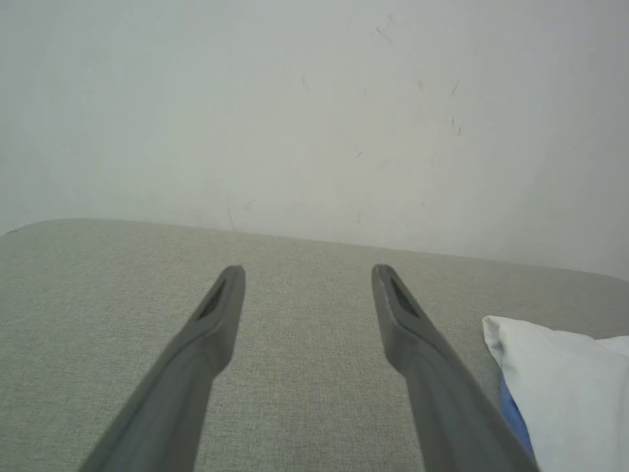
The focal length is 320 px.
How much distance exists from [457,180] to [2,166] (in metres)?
0.846

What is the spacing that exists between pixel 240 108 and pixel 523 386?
53.2 centimetres

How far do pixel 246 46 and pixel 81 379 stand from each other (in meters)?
0.486

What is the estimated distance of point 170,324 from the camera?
11.28 inches

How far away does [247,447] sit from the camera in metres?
0.207

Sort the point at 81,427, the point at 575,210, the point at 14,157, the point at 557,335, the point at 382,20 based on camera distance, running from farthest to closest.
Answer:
the point at 575,210 → the point at 14,157 → the point at 382,20 → the point at 557,335 → the point at 81,427

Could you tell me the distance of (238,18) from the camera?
479 mm

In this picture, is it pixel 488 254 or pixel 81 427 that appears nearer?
pixel 81 427

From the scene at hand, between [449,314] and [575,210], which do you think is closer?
[449,314]

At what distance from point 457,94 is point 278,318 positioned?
0.495 metres

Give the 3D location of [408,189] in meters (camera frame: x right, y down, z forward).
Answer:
(0.185, -0.091, 0.631)

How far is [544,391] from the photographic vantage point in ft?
0.780

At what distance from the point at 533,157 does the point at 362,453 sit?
0.638 metres

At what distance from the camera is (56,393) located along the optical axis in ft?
0.721

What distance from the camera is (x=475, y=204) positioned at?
654 millimetres

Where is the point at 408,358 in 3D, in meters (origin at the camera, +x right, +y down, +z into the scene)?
(0.022, 0.028, 0.074)

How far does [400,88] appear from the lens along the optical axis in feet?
1.768

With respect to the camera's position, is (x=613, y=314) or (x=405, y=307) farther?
(x=613, y=314)

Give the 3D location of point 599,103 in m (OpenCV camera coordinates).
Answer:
(0.533, -0.247, 0.566)

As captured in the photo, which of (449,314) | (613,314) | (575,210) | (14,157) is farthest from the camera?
(575,210)

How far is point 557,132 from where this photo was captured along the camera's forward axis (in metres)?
0.589

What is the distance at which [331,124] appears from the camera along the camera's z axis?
56.3 centimetres

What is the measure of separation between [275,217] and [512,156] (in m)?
0.478
